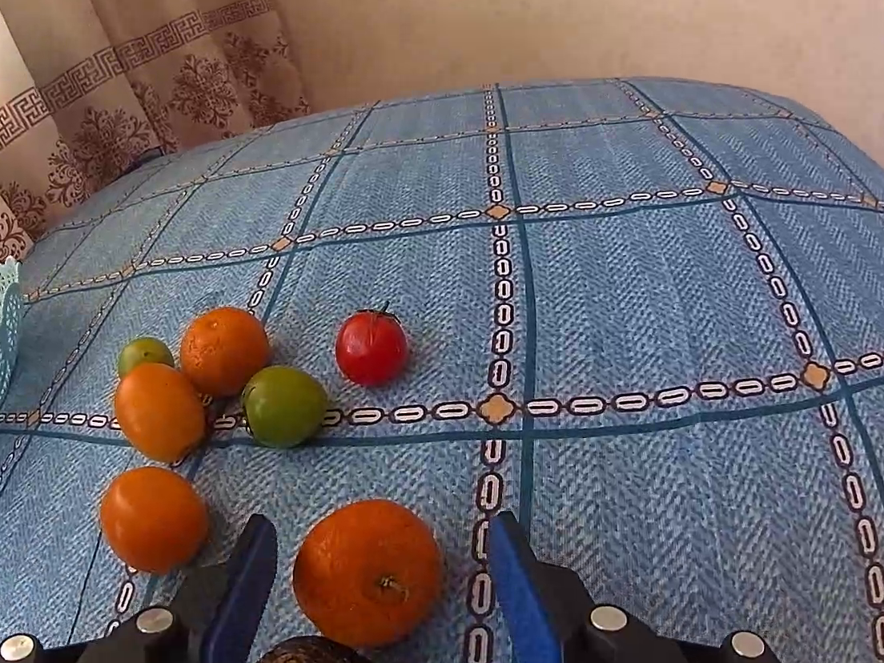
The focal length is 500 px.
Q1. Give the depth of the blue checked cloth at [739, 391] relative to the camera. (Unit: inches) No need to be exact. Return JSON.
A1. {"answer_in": 6}

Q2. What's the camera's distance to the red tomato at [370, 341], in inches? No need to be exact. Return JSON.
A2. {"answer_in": 7}

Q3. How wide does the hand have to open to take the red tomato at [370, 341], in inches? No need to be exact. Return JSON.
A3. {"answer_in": 1}

